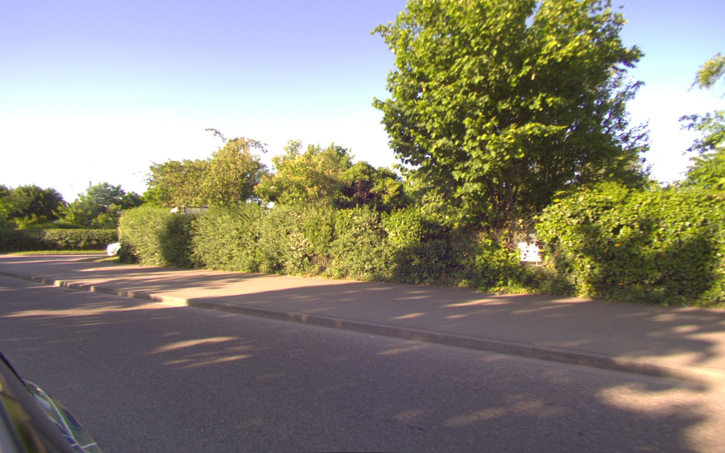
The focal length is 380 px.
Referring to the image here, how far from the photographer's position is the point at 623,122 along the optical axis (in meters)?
9.88

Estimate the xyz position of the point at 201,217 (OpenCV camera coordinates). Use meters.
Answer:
(-5.46, -0.26, 13.27)

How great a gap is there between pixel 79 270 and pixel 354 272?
32.7ft

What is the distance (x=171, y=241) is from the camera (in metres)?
14.2

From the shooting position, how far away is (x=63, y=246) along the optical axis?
28.4 meters

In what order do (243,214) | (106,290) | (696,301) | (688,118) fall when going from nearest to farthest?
(696,301) → (688,118) → (106,290) → (243,214)

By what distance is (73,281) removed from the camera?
1070 cm

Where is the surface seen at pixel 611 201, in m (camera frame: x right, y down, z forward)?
(4.70, -0.43, 6.95)

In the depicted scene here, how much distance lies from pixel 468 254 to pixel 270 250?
240 inches

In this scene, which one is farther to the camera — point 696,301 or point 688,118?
point 688,118

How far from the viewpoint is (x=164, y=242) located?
14347 mm

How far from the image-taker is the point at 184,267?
42.0 ft

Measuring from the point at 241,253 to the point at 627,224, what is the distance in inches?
409

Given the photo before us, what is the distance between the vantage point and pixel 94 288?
9.78m

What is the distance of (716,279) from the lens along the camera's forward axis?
6224 millimetres

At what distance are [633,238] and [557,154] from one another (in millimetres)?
3084

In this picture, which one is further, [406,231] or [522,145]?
[406,231]

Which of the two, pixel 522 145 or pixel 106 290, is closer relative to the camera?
pixel 522 145

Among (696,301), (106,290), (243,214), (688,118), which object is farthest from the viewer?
(243,214)

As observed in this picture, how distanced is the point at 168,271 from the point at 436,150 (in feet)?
29.4

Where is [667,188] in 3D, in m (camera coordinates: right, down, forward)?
(5.43, -0.61, 6.58)

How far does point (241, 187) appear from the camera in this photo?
41.9 feet

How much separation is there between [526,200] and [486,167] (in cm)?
280
